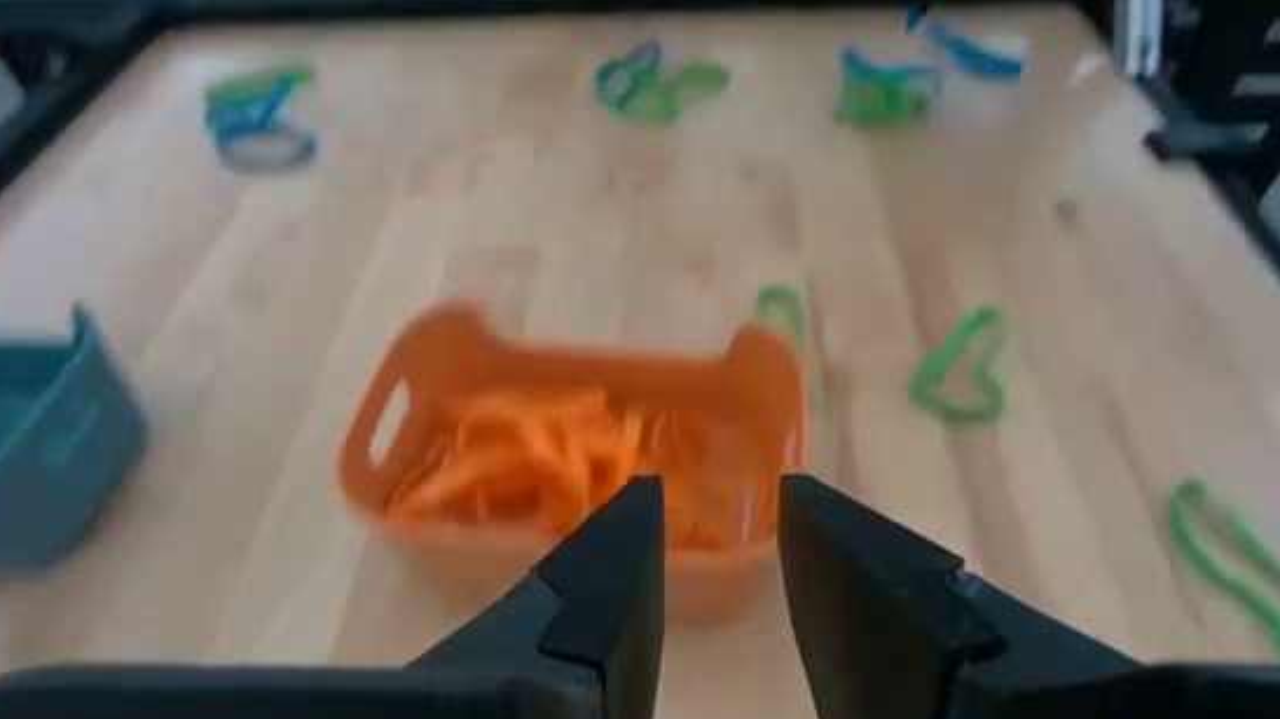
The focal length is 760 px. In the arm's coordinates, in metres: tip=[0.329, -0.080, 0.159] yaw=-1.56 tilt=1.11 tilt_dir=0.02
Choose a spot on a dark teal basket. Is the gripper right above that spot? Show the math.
Dark teal basket: at (24, 476)
Where the gripper would land: below the picture
Gap right in the picture ≈ -0.237 m
Gap up in the picture ≈ 0.100 m
Picture right, in the arm's axes = (cos(yaw), sin(yaw)) = (cos(-1.56), sin(-1.56)) = (0.011, -1.000)
Picture up, in the arm's axes = (-sin(yaw), cos(yaw)) = (1.000, 0.011)
Move = gap right × picture right + gap up × picture up = -0.237 × (0.011, -1.000) + 0.100 × (1.000, 0.011) = (0.097, 0.238) m
New position = tip + move = (0.329, -0.080) + (0.097, 0.238) = (0.426, 0.158) m
Distance to move = √(0.097² + 0.238²) = 0.257 m
Lined up (within 0.02 m)? 0.257 ≥ 0.02, so no
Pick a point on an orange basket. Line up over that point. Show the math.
Orange basket: at (735, 389)
Where the gripper would land: below the picture
Gap right in the picture ≈ 0.020 m
Gap up in the picture ≈ 0.146 m
Picture right, in the arm's axes = (cos(yaw), sin(yaw)) = (cos(-1.56), sin(-1.56)) = (0.011, -1.000)
Picture up, in the arm's axes = (-sin(yaw), cos(yaw)) = (1.000, 0.011)
Move = gap right × picture right + gap up × picture up = 0.020 × (0.011, -1.000) + 0.146 × (1.000, 0.011) = (0.146, -0.018) m
New position = tip + move = (0.329, -0.080) + (0.146, -0.018) = (0.475, -0.098) m
Distance to move = √(0.146² + (-0.018)²) = 0.147 m
Lined up before moving (within 0.02 m)? 0.147 ≥ 0.02, so no
